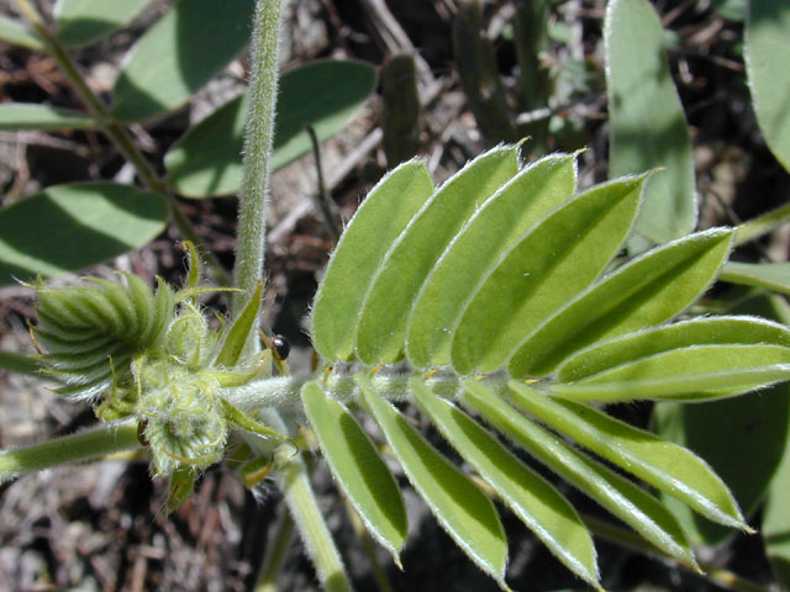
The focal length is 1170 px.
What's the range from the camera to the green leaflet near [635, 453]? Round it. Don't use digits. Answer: four inches
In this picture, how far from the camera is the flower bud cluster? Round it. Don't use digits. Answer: four inches
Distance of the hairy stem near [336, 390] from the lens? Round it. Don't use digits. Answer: four inches
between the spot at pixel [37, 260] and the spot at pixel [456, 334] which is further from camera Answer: the spot at pixel [37, 260]
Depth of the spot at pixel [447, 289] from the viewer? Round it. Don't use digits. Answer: four inches
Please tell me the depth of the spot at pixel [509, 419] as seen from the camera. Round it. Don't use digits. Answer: four inches
